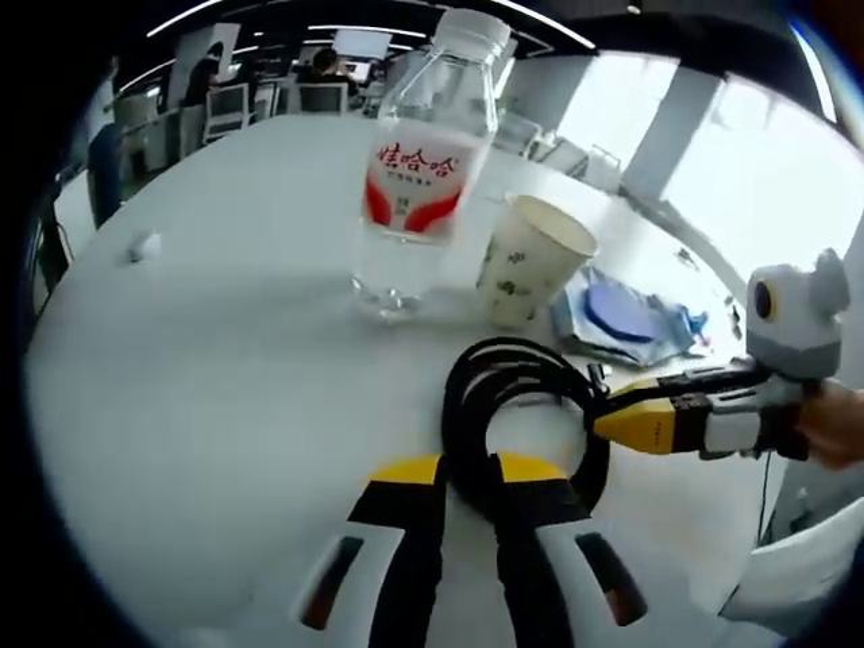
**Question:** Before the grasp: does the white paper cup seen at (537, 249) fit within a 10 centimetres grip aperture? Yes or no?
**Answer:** Yes

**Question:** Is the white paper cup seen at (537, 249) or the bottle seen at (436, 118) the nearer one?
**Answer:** bottle

